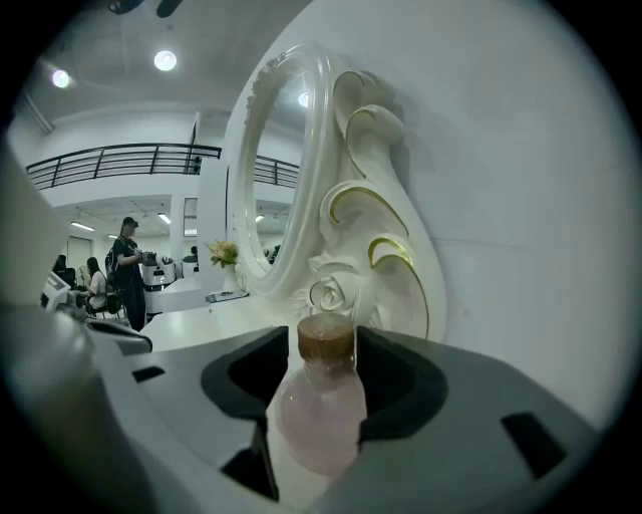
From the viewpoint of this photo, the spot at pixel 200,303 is 101 cm away.
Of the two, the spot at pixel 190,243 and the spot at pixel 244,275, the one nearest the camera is the spot at pixel 244,275.
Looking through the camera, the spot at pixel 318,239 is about 17 cm away.
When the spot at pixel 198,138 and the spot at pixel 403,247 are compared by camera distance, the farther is the spot at pixel 198,138.
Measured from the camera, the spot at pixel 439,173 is 10 cm away.
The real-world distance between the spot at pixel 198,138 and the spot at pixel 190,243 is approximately 268 cm.
